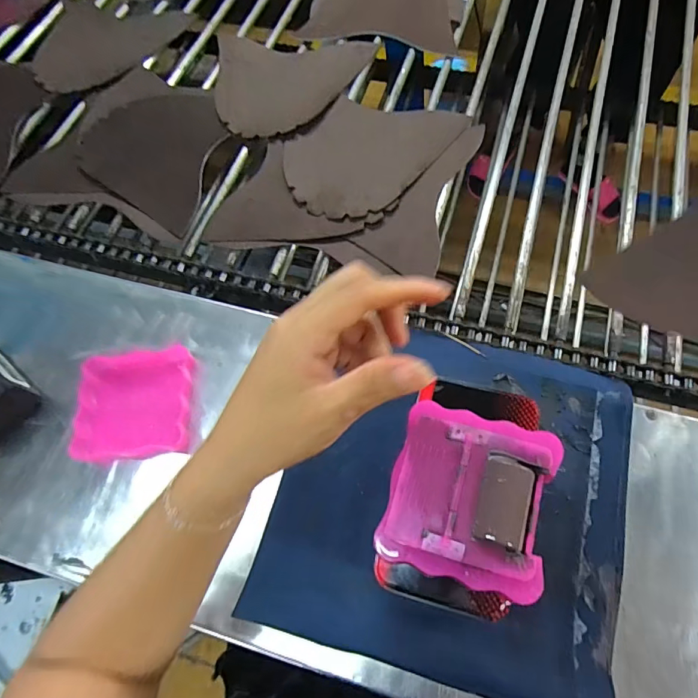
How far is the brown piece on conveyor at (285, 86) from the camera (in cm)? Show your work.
Edge pixels: (218, 41), (377, 50)
Physical size ≈ 23.7 cm
Size in pixels = √((377 - 218)² + (50 - 41)²) = 159 px
Focal length ≈ 460 px
Depth = focal length · physical size / size in pixels = 460 · 23.7 / 159 = 68.6 cm
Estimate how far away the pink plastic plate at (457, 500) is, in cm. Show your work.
Edge pixels: (424, 396), (395, 586)
Physical size ≈ 12.7 cm
Size in pixels = √((424 - 395)² + (586 - 396)²) = 192 px
Depth = focal length · physical size / size in pixels = 460 · 12.7 / 192 = 30.4 cm
